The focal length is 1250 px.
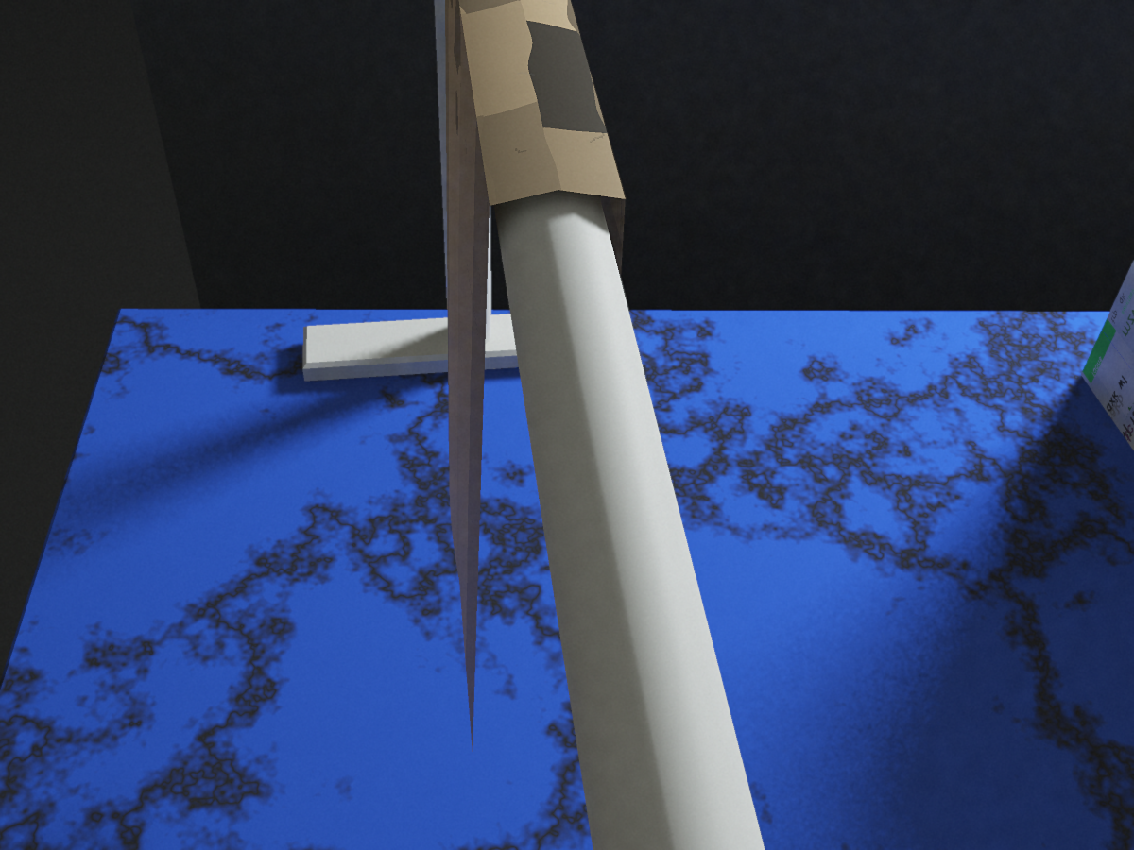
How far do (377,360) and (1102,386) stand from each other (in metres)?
0.35

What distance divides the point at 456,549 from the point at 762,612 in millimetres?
162

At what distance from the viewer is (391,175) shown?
2.539ft

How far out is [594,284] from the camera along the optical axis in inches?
8.35

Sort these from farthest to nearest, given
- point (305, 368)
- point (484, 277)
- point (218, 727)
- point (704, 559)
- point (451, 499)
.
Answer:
point (305, 368), point (704, 559), point (218, 727), point (451, 499), point (484, 277)

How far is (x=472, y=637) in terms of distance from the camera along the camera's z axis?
0.34m

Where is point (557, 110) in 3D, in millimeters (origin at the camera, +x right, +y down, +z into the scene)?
(-2, -61, 244)

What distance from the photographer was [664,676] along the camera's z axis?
158 mm

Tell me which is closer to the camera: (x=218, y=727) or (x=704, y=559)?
(x=218, y=727)

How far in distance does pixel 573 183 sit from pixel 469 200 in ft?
0.17

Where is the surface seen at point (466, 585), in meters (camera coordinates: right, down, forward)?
(-0.029, 0.046, 0.357)

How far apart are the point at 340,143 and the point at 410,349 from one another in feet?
0.71

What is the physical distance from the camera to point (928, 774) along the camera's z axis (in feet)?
1.52

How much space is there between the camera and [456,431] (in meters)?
0.37

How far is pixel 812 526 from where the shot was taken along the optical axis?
546mm

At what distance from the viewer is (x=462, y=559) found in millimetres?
375

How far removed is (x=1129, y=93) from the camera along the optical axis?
2.469 ft

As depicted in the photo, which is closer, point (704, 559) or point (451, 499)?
point (451, 499)

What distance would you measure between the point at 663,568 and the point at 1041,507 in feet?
1.43

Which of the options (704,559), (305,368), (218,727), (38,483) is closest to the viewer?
(218,727)

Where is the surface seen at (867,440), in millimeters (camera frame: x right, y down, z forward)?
(141, 7, 583)

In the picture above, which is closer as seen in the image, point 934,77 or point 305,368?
point 305,368

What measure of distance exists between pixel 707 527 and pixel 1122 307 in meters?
0.22
